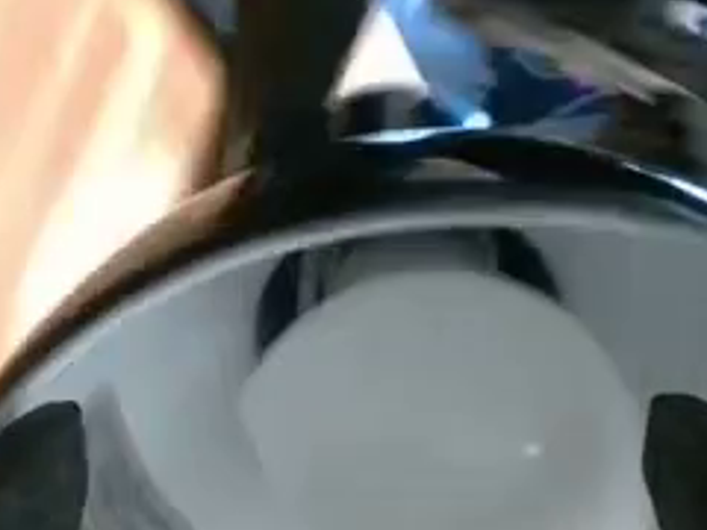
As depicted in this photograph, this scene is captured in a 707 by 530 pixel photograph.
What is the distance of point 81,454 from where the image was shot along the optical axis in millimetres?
103

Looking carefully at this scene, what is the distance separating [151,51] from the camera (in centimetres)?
64.5

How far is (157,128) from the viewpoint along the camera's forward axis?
2.110 ft

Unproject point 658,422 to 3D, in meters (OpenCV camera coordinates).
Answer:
(0.033, 0.017, 0.105)

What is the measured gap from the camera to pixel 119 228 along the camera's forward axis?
600mm

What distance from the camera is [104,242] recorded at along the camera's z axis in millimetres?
588

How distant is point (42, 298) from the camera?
0.54 metres

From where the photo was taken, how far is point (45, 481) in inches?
3.53

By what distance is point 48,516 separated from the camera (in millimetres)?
91
